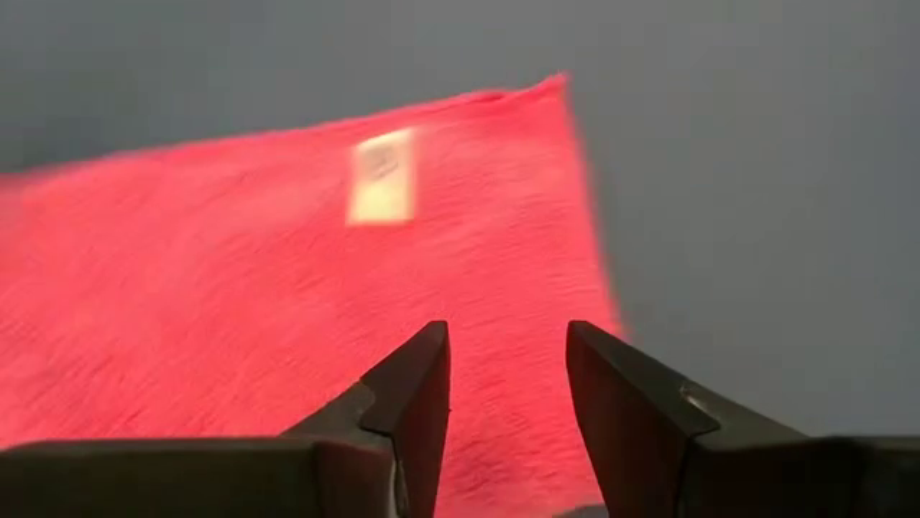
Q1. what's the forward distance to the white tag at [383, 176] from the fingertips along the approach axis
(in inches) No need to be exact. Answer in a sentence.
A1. In the pointing direction, the distance still to close between the jaws and the white tag at [383, 176] is 4 inches.

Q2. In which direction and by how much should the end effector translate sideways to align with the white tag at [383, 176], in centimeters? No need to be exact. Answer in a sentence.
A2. With respect to the gripper tips, the lateral displacement of the white tag at [383, 176] is 4 centimeters to the left.

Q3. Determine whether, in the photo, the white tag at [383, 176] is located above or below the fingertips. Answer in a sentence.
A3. In the photo, the white tag at [383, 176] is above the fingertips.

